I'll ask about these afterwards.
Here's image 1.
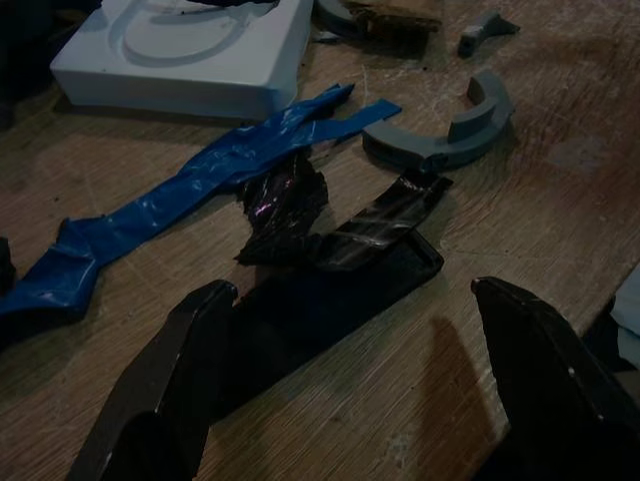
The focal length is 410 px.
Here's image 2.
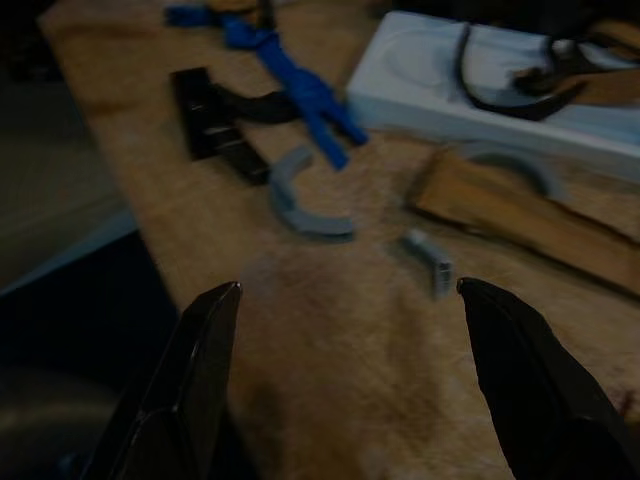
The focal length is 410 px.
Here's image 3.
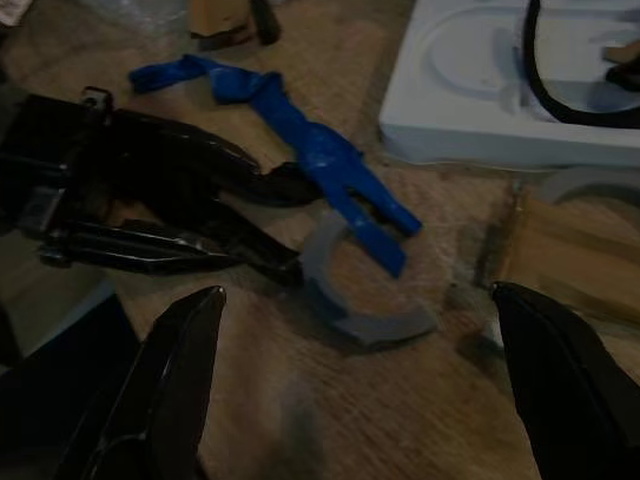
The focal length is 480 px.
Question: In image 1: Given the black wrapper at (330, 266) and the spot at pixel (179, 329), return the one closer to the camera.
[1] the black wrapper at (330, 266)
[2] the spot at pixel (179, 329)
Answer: 2

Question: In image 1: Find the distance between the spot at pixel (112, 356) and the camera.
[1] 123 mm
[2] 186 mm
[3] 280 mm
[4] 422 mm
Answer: 1

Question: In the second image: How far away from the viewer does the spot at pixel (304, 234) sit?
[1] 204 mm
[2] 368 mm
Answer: 1

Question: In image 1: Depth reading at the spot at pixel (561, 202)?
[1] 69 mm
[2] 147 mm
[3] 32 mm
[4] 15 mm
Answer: 2

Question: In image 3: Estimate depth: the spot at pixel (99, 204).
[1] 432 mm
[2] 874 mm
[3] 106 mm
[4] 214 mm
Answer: 4

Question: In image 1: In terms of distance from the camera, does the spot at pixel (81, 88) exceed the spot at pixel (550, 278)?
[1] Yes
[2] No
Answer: 1

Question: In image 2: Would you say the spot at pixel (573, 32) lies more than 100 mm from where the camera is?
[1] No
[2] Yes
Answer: 2

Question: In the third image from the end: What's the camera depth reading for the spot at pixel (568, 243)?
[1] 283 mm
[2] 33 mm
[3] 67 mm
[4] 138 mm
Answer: 4

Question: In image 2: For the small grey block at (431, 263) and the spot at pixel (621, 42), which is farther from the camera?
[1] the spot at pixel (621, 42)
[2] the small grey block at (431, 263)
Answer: 1

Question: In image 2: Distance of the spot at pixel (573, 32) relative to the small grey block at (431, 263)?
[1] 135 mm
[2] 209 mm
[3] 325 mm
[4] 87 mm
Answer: 2

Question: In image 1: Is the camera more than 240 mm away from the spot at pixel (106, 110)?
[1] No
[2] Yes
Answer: 1

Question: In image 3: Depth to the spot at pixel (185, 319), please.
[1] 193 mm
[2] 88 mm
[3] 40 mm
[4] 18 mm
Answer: 2

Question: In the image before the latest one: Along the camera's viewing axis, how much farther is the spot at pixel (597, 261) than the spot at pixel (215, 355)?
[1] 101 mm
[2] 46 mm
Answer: 1

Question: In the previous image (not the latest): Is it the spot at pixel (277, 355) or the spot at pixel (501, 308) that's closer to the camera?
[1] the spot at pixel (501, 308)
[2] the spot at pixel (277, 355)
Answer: 1

